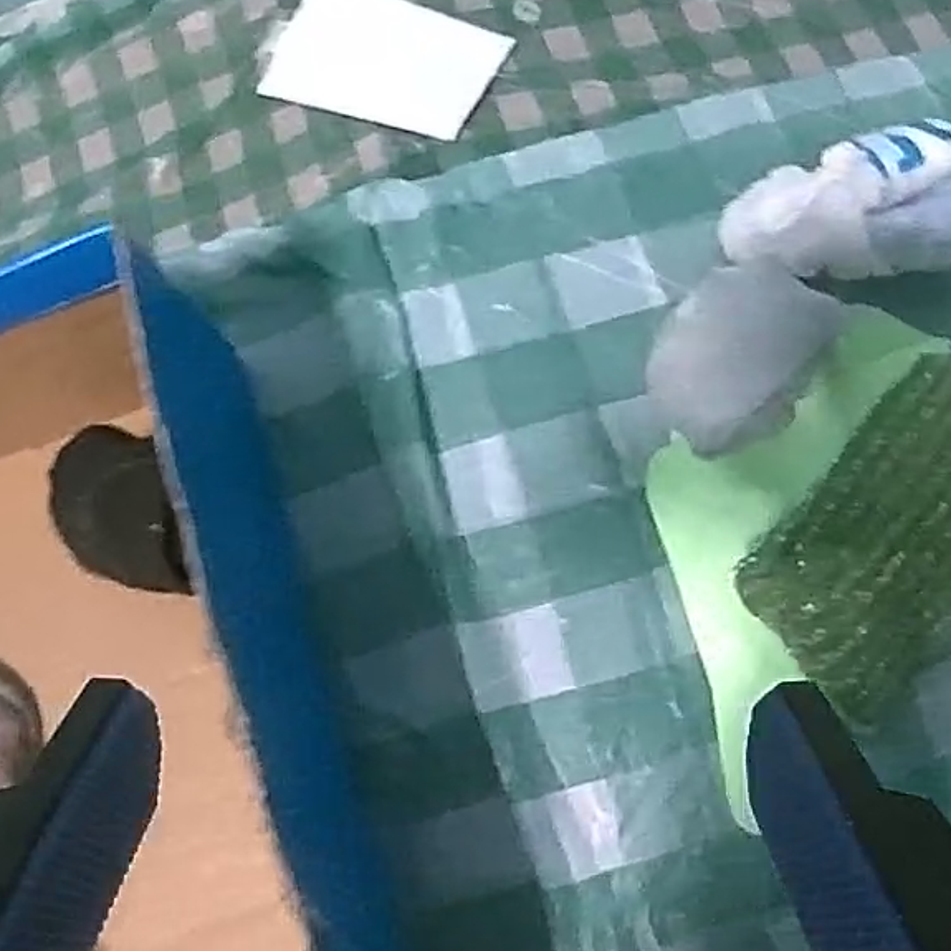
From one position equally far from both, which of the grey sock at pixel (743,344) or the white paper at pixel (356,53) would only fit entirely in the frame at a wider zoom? The white paper.
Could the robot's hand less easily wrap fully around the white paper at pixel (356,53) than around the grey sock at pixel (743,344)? Yes.
